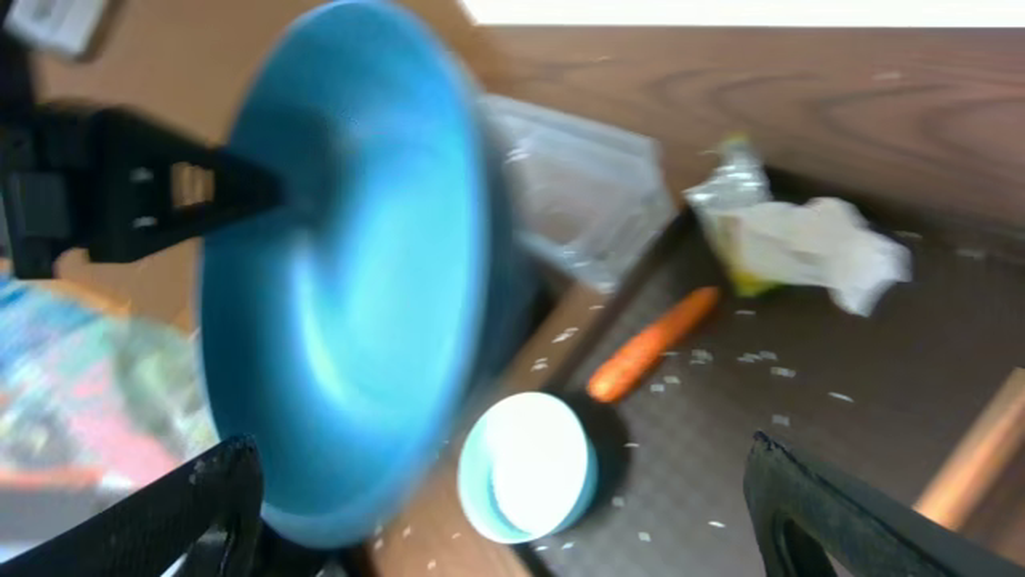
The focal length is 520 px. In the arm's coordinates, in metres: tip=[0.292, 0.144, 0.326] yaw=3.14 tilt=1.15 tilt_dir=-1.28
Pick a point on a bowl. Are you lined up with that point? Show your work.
Bowl: at (529, 462)
Going straight down, the gripper lands: below the picture
Gap right in the picture ≈ -0.181 m
Gap up in the picture ≈ 0.117 m
Picture right, in the arm's axes = (cos(yaw), sin(yaw)) = (cos(3.14), sin(3.14)) = (-1.000, 0.002)
Picture up, in the arm's axes = (-sin(yaw), cos(yaw)) = (-0.002, -1.000)
Move = gap right * picture right + gap up * picture up = -0.181 * (-1.000, 0.002) + 0.117 * (-0.002, -1.000) = (0.181, -0.117) m
New position = tip + move = (0.292, 0.144) + (0.181, -0.117) = (0.473, 0.027) m
Length of the move = sqrt(0.181^2 + (-0.117)^2) = 0.216 m
Lined up (within 0.02 m)? 0.216 >= 0.02, so no
